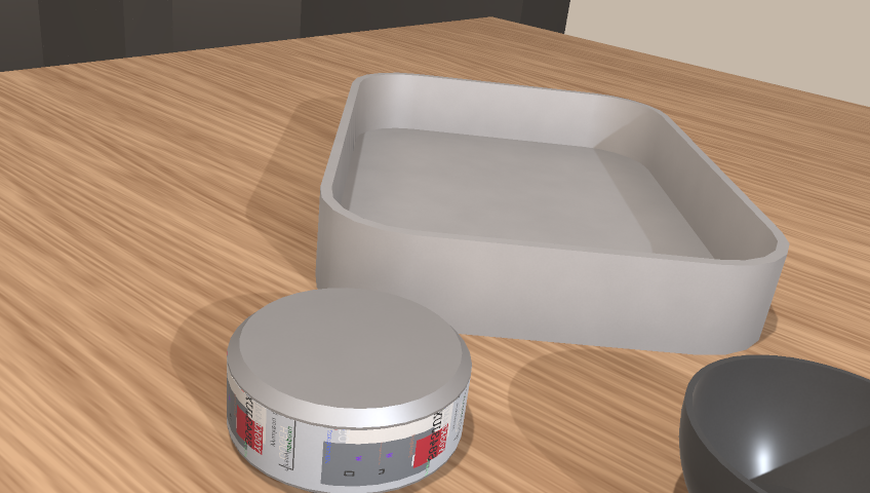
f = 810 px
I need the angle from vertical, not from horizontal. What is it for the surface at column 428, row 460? 0°
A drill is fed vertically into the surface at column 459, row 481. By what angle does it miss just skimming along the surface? 90°
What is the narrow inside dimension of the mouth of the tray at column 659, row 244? 21.3 centimeters
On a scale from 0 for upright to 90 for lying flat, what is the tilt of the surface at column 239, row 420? 0°
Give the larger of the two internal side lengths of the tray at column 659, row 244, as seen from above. 27.8 centimeters
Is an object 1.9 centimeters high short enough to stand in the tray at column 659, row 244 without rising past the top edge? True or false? true
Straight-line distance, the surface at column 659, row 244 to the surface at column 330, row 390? 27.0 centimeters
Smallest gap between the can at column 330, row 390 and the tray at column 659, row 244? 2.9 centimeters
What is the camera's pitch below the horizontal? 25°
